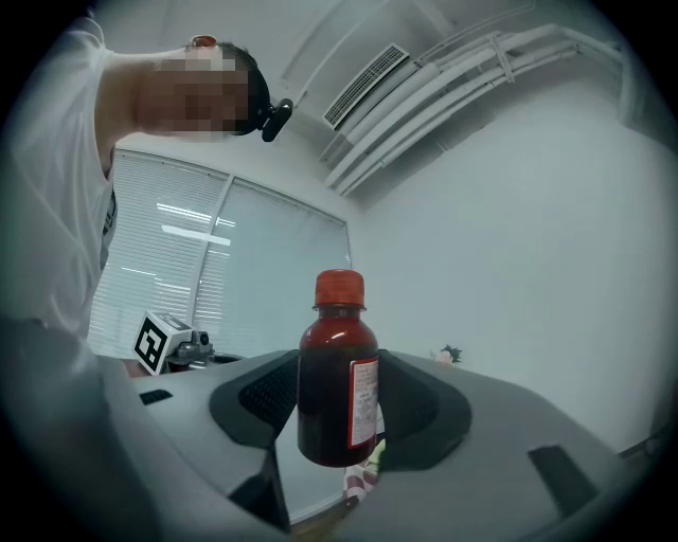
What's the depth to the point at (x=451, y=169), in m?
1.034m
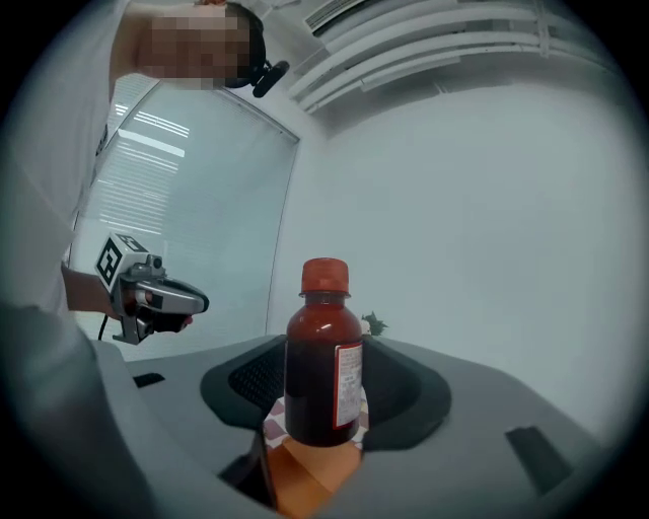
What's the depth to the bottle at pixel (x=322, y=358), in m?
0.069m
